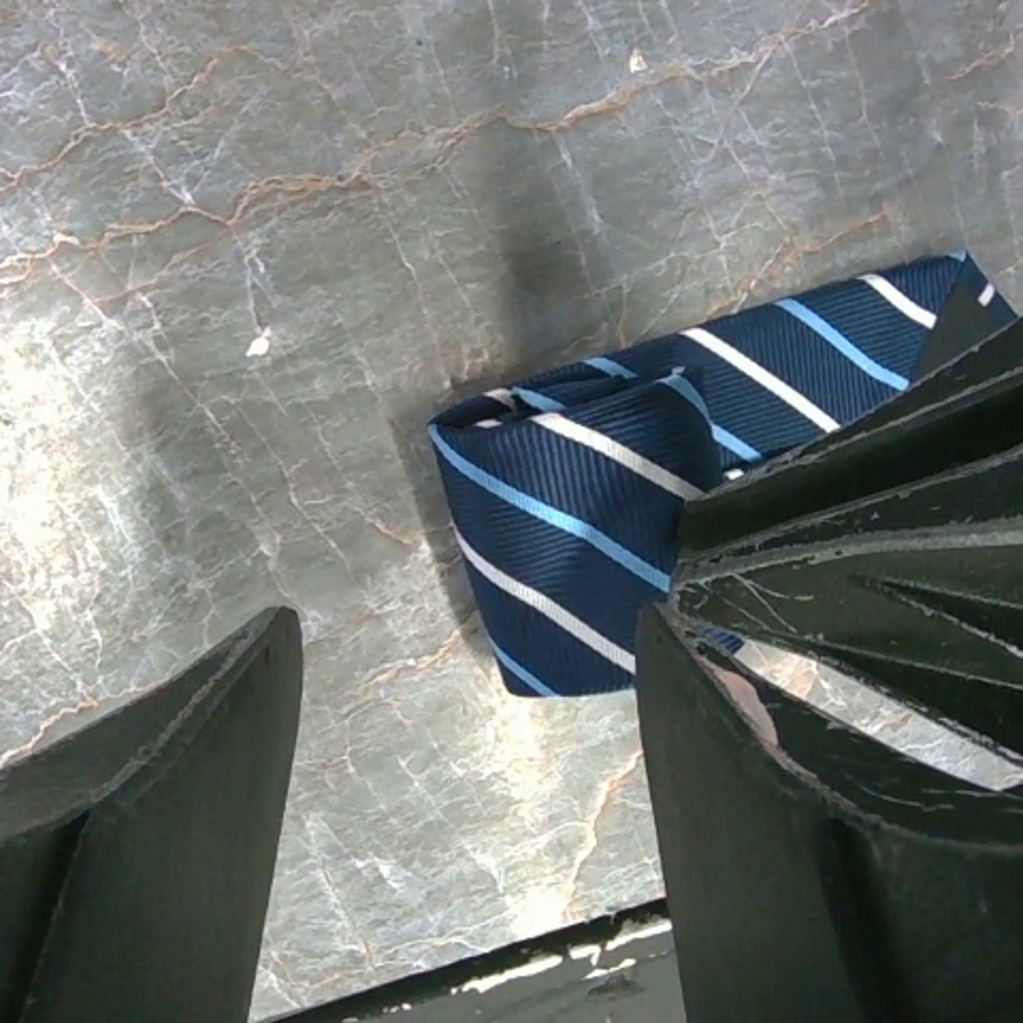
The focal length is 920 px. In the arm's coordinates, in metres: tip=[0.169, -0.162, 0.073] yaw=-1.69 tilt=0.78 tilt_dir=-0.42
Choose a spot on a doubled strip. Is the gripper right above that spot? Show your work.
Doubled strip: pixel (491, 574)
Going straight down, the gripper lands at: (388, 556)
Error right in the image ~ 0.018 m
Error up in the image ~ -0.001 m
Image right, in the arm's axes = (cos(yaw), sin(yaw)) = (cos(-1.69), sin(-1.69)) = (-0.119, -0.993)
Image up, in the arm's axes = (-sin(yaw), cos(yaw)) = (0.993, -0.119)
Move = error right * image right + error up * image up = 0.018 * (-0.119, -0.993) + (-0.001) * (0.993, -0.119) = (-0.003, -0.018) m
Goal = tip + move = (0.169, -0.162) + (-0.003, -0.018) = (0.166, -0.180) m
Distance to move = sqrt((-0.003)**2 + (-0.018)**2) = 0.018 m
Lined up (within 0.02 m)? 0.018 < 0.02, so yes
